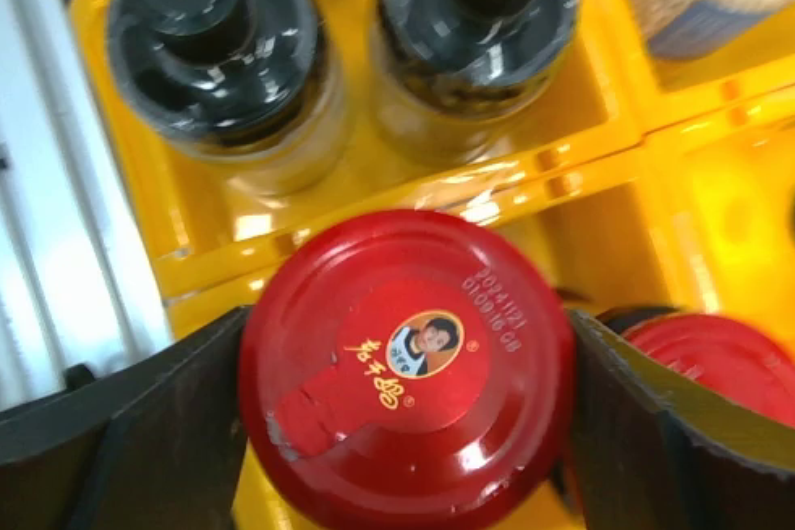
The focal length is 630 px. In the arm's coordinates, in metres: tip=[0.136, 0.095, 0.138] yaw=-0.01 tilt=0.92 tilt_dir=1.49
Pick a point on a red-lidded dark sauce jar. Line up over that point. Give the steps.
Red-lidded dark sauce jar: at (403, 363)
Spot straight below the gripper: (409, 325)
Gap right in the picture ~ -0.003 m
Gap up in the picture ~ -0.003 m
Picture right, in the arm's axes = (cos(yaw), sin(yaw)) = (cos(-0.01), sin(-0.01)) = (1.000, -0.010)
Picture up, in the arm's axes = (-sin(yaw), cos(yaw)) = (0.010, 1.000)
Move = gap right * picture right + gap up * picture up = -0.003 * (1.000, -0.010) + (-0.003) * (0.010, 1.000) = (-0.003, -0.003) m
Goal = tip + move = (0.136, 0.095) + (-0.003, -0.003) = (0.133, 0.092) m
Distance to move = sqrt((-0.003)**2 + (-0.003)**2) = 0.004 m
Lined up to begin with (within 0.02 m)? 0.004 < 0.02, so yes
